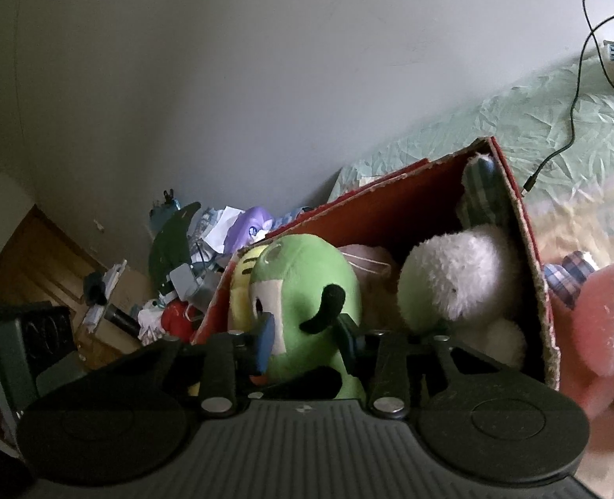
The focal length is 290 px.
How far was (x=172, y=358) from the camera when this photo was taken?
0.238ft

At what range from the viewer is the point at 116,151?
815 mm

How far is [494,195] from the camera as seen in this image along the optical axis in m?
0.14

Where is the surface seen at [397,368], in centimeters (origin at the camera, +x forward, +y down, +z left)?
(7.0, 3.1, -2.4)

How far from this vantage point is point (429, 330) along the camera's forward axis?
5.14 inches

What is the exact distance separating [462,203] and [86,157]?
1.27 metres

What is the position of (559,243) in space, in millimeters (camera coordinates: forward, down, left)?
(186, -5, -220)

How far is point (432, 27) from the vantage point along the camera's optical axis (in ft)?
1.09

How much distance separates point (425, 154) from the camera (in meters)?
0.42

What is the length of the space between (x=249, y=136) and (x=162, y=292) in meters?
0.47

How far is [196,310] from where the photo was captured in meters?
0.57

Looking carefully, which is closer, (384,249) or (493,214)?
(493,214)

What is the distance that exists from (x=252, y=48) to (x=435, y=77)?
0.34 m

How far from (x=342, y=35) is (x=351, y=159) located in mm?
265

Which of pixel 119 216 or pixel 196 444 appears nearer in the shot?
pixel 196 444

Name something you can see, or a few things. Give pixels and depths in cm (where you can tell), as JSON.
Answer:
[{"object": "yellow plush", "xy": [242, 283]}, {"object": "pink plush", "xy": [596, 315]}, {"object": "white plush", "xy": [455, 275], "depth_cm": 11.6}, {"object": "green plush", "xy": [301, 279], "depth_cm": 13.8}]

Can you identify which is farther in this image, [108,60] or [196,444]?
[108,60]

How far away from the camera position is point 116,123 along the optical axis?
70.9cm
